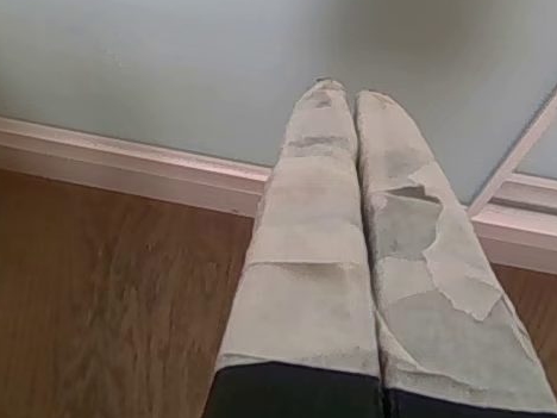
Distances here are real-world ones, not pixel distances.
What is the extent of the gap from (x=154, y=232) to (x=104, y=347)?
5.87 inches

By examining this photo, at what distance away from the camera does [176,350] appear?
71.9 centimetres

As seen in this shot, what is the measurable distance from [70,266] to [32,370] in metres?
0.127

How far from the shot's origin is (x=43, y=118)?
73.2 centimetres

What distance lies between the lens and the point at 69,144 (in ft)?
2.499

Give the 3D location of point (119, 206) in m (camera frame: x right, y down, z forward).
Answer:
(-0.175, -0.004, 0.834)

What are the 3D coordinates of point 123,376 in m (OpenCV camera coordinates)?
(-0.141, 0.150, 0.696)

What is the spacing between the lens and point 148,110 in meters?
0.677

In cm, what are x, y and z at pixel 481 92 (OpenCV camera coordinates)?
(14.9, -8.7, 55.8)

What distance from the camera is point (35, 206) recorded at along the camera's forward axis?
82.1cm

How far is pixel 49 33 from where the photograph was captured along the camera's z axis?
585mm

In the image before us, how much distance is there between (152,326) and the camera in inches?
29.18

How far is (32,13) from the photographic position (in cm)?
56.4

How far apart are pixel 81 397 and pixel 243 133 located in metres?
0.274

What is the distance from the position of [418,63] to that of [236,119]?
0.187m

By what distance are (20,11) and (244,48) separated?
0.173 meters

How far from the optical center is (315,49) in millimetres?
543
